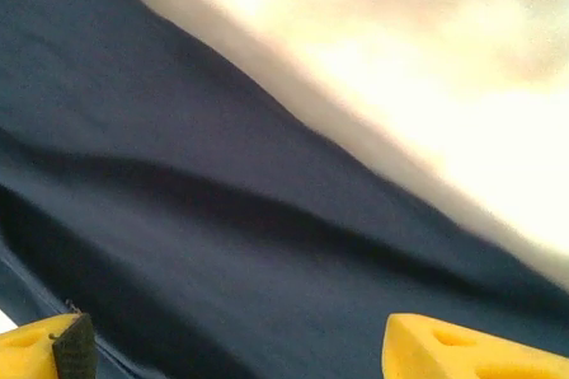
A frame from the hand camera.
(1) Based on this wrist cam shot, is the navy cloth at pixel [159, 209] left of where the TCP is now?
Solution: Yep
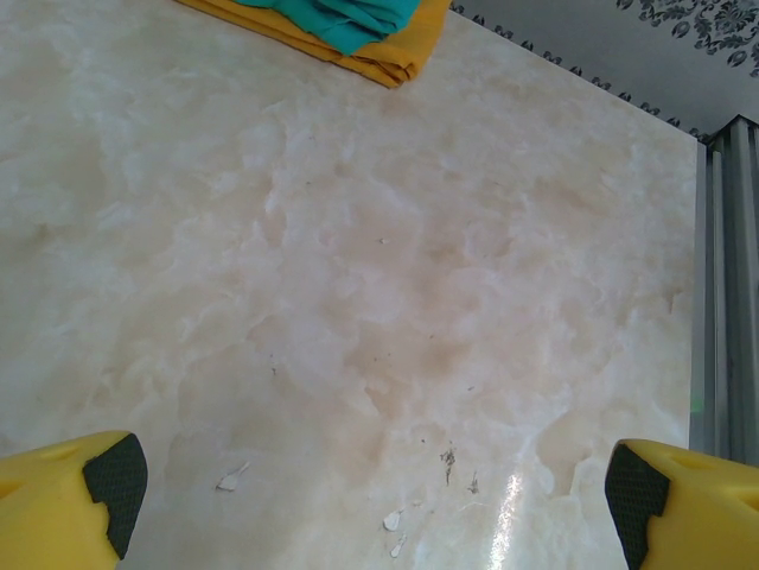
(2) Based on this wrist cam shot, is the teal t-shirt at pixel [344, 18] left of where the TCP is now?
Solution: Yep
